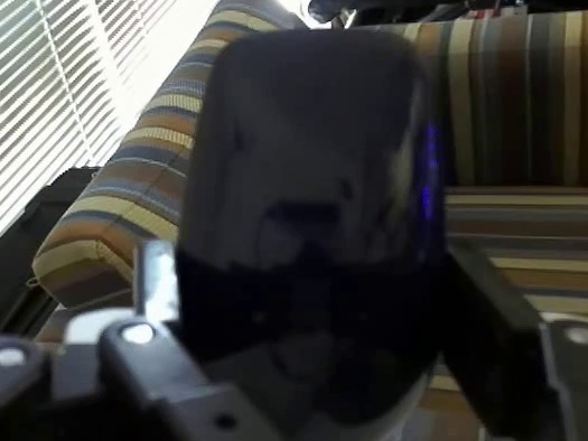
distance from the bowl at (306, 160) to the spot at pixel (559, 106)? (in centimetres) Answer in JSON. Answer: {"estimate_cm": 109.4}
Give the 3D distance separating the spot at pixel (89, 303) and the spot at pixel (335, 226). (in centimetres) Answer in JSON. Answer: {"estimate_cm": 63.5}
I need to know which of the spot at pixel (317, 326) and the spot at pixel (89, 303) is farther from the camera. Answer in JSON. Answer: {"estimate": "spot at pixel (89, 303)"}
